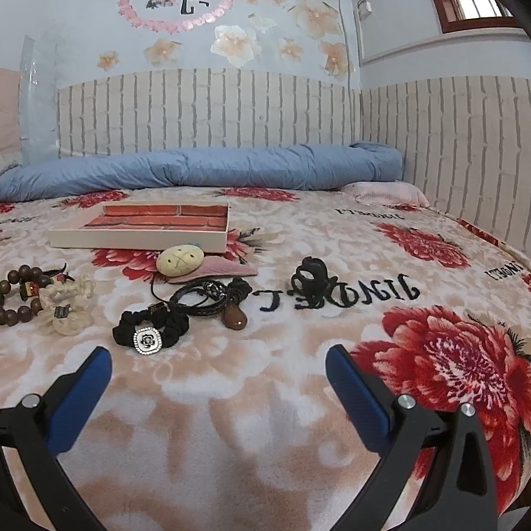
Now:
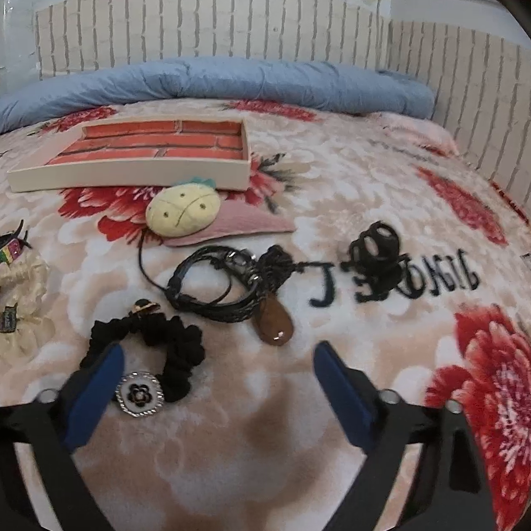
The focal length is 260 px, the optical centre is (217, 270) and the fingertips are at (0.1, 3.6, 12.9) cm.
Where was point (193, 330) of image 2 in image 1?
[183, 316]
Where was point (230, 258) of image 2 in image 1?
[209, 287]
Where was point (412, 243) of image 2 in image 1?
[350, 275]
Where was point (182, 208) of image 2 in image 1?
[179, 257]
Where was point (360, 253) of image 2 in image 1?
[301, 283]
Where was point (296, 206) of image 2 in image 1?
[261, 261]
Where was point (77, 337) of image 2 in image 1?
[110, 324]
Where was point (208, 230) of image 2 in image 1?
[196, 272]
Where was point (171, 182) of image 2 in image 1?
[172, 245]
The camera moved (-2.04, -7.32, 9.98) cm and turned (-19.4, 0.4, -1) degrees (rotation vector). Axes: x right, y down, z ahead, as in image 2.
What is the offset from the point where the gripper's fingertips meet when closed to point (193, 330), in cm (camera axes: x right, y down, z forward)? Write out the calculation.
In image 1: (183, 316)
Lens distortion: small
Without the rotation = (183, 316) rotated by (19.4, -0.4, 1) degrees = (181, 226)
Disparity in y = 226 - 330 = -104 px
Pixels from centre = 226 - 270 = -44 px
Depth = (focal length * move down - pixels from centre * move ahead) / disparity = (260 * (-7.32) - (-44) * 9.98) / (-104) = (-1903.2 - (-439.12)) / (-104) = -1464.08 / (-104) = 14.1 cm
Right of the camera = (x - centre x) * depth / focal length = (193 - 217) * 14.1 / 260 = -1.3 cm
Down from the camera = (y - centre y) * depth / focal length = (330 - 270) * 14.1 / 260 = 3.3 cm
Offset = (right, down, depth) - fingertips = (-1.3, 3.3, 14.1) - (0.1, 3.6, 12.9) = (-1.4, -0.3, 1.2) cm
Between the fingers? maybe
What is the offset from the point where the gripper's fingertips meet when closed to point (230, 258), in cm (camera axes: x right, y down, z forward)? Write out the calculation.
In image 1: (209, 287)
Lens distortion: small
Without the rotation = (209, 287) rotated by (19.4, -0.4, 1) degrees = (207, 197)
Disparity in y = 197 - 258 = -61 px
Pixels from centre = 197 - 270 = -73 px
Depth = (focal length * move down - pixels from centre * move ahead) / disparity = (260 * (-7.32) - (-73) * 9.98) / (-61) = (-1903.2 - (-728.54)) / (-61) = -1174.66 / (-61) = 19.3 cm
Right of the camera = (x - centre x) * depth / focal length = (230 - 217) * 19.3 / 260 = 1.0 cm
Down from the camera = (y - centre y) * depth / focal length = (258 - 270) * 19.3 / 260 = -0.9 cm
Offset = (right, down, depth) - fingertips = (1.0, -0.9, 19.3) - (0.1, 3.6, 12.9) = (0.9, -4.5, 6.4) cm
Between the fingers? no
